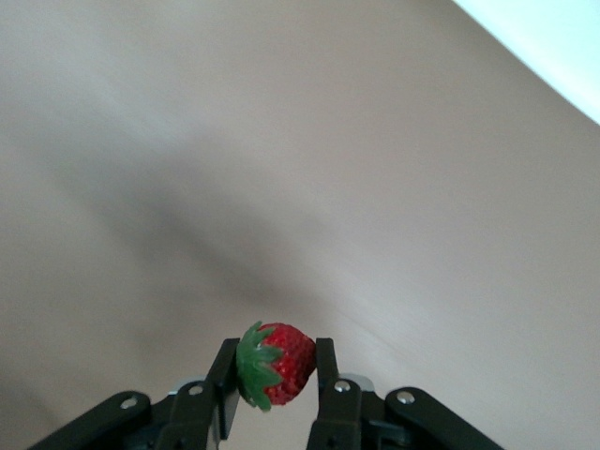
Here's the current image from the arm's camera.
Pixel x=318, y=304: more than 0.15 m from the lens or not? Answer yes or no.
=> Yes
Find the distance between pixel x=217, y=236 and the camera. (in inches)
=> 9.2 in
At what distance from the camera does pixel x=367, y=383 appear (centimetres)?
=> 14.5 cm
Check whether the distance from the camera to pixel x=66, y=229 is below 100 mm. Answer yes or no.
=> No
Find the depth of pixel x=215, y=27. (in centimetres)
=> 24.6 cm
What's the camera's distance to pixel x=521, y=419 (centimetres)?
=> 22.9 cm
